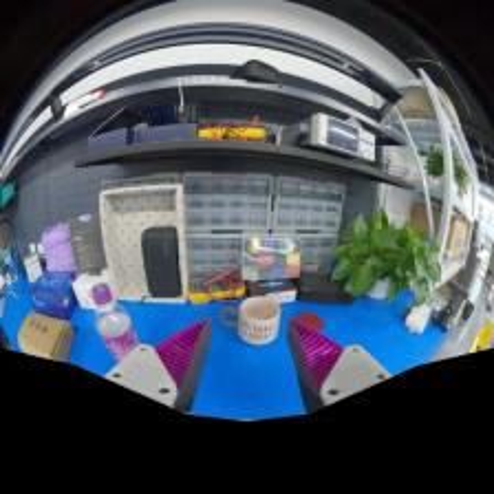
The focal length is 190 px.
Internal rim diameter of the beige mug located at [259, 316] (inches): 3.4 inches
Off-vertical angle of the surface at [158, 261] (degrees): 2°
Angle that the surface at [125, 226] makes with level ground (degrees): 90°
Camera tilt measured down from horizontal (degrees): 21°
